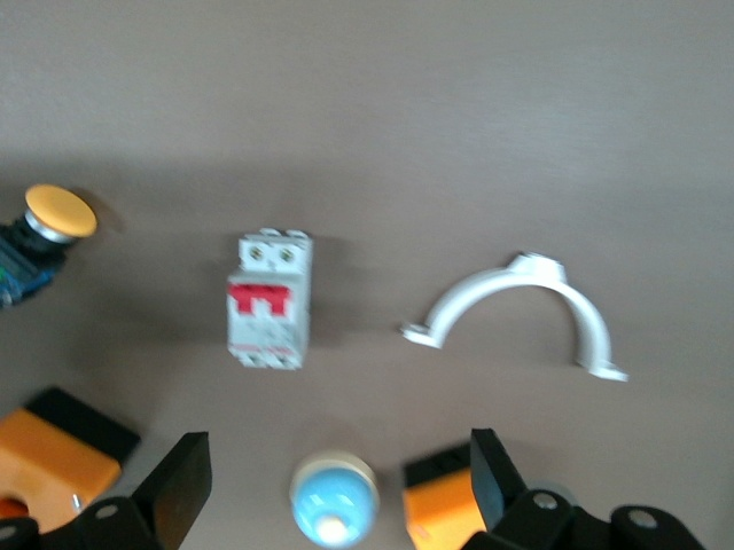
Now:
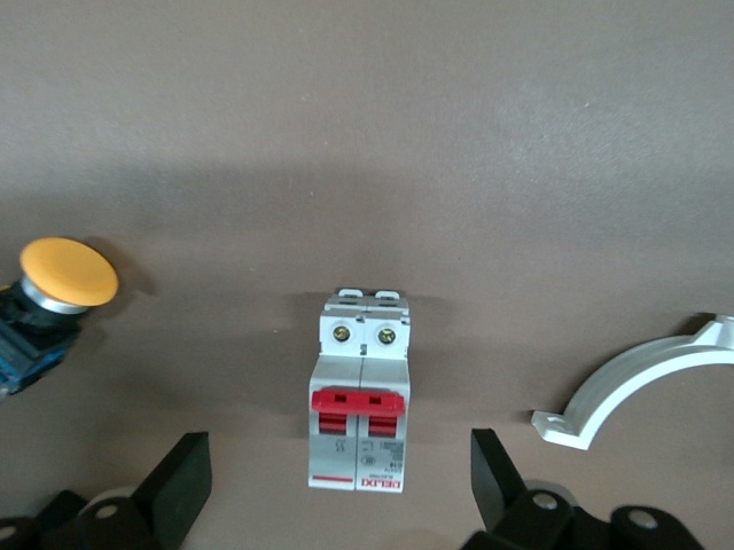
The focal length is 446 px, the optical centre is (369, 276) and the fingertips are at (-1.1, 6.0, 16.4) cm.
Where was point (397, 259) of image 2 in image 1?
[304, 209]
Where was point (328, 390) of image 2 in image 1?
[240, 283]
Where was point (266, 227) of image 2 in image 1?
[209, 184]
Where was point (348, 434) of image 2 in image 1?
[257, 317]
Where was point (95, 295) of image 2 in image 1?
[80, 228]
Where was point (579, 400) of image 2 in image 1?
[434, 312]
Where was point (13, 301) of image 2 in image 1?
[18, 229]
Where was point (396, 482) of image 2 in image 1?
[289, 351]
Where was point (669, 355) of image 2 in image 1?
[493, 277]
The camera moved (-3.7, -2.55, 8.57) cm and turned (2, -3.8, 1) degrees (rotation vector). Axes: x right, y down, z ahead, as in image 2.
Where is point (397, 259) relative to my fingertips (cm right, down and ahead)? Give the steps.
Same point in image 1: (304, 209)
Lens distortion: small
Without the rotation = (304, 209) rotated by (-2, 3.8, -1) degrees = (333, 226)
Disparity in x = 333 - 397 = -64 px
Pixels from centre = 333 - 369 = -36 px
Depth = (focal length * move right - pixels from centre * move ahead) / disparity = (446 * (-3.7) - (-36) * 8.57) / (-64) = (-1650.2 - (-308.52)) / (-64) = -1341.68 / (-64) = 21.0 cm
Right of the camera = (x - centre x) * depth / focal length = (397 - 369) * 21.0 / 446 = 1.3 cm
Down from the camera = (y - centre y) * depth / focal length = (259 - 276) * 21.0 / 446 = -0.8 cm
Offset = (right, down, depth) - fingertips = (1.3, -0.8, 21.0) - (-1.1, 6.0, 16.4) = (2.4, -6.8, 4.6) cm
Between the fingers? no
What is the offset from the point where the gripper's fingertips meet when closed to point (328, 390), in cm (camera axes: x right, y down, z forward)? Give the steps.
Same point in image 1: (240, 283)
Lens distortion: small
Without the rotation = (240, 283) rotated by (-2, 3.8, -1) degrees = (272, 300)
Disparity in y = 300 - 390 = -90 px
Pixels from centre = 300 - 276 = 24 px
Depth = (focal length * move down - pixels from centre * move ahead) / disparity = (446 * (-2.55) - 24 * 8.57) / (-90) = (-1137.3 - 205.68) / (-90) = -1342.98 / (-90) = 14.9 cm
Right of the camera = (x - centre x) * depth / focal length = (328 - 369) * 14.9 / 446 = -1.4 cm
Down from the camera = (y - centre y) * depth / focal length = (390 - 276) * 14.9 / 446 = 3.8 cm
Offset = (right, down, depth) - fingertips = (-1.4, 3.8, 14.9) - (-1.1, 6.0, 16.4) = (-0.3, -2.2, -1.5) cm
Between the fingers? no
